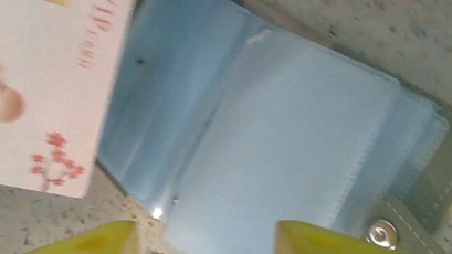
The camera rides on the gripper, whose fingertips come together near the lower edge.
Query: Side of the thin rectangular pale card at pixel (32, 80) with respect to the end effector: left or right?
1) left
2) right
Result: 1
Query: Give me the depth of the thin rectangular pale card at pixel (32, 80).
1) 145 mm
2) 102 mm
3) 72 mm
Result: 1
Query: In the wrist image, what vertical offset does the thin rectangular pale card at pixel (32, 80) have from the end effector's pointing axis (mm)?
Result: Up: 9 mm
